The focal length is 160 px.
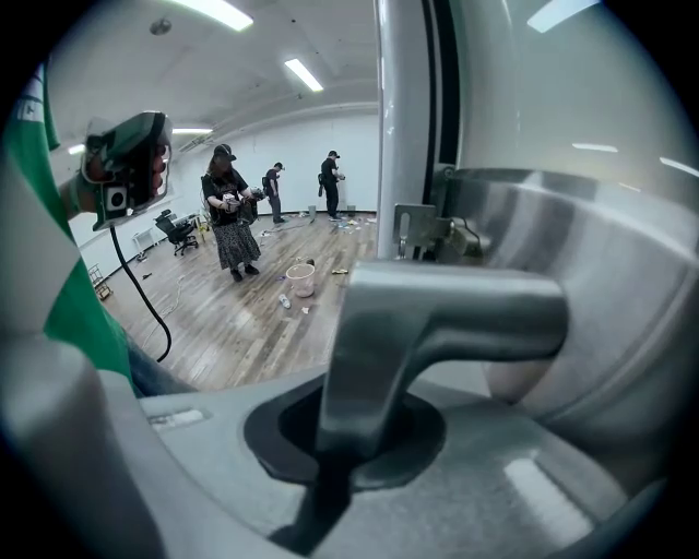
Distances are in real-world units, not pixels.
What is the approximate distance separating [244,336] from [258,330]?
5.68 inches

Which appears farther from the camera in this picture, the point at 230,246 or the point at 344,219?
the point at 344,219

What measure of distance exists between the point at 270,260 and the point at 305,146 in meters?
3.143

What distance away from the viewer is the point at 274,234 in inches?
122.58

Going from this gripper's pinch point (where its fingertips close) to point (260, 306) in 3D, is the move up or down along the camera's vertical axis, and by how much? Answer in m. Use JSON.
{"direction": "down", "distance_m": 0.239}

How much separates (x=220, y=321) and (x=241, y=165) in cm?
454.9

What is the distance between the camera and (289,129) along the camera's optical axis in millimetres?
3064

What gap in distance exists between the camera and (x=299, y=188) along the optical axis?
12.829ft

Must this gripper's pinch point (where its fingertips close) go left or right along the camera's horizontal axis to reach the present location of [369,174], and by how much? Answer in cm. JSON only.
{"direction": "right", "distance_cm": 39.8}

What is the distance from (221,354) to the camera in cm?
111.7

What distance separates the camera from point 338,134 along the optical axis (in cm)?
315.6

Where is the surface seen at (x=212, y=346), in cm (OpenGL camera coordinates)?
(-127.9, -62.1, -115.8)

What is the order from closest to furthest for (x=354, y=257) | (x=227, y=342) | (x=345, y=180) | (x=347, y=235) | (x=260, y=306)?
1. (x=227, y=342)
2. (x=260, y=306)
3. (x=354, y=257)
4. (x=347, y=235)
5. (x=345, y=180)

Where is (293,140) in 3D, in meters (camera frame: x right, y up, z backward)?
(-1.490, 3.403, -3.223)

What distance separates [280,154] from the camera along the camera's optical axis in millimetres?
3418

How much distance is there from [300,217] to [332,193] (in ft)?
3.532

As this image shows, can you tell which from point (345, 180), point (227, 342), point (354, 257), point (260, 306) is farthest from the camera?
point (345, 180)

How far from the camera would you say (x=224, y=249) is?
167.4cm

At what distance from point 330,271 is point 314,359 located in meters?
1.075

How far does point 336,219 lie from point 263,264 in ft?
7.277

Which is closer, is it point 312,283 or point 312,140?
point 312,283

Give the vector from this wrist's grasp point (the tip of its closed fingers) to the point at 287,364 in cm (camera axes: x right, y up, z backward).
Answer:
(-48.2, -58.5, -98.7)

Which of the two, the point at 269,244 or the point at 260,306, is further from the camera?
the point at 269,244

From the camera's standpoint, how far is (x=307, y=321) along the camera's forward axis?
1.393 metres

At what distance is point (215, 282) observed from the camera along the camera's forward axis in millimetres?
1910

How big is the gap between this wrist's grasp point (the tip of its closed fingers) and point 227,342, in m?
1.667

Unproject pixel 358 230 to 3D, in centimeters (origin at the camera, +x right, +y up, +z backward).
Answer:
(10.1, 94.1, -319.7)
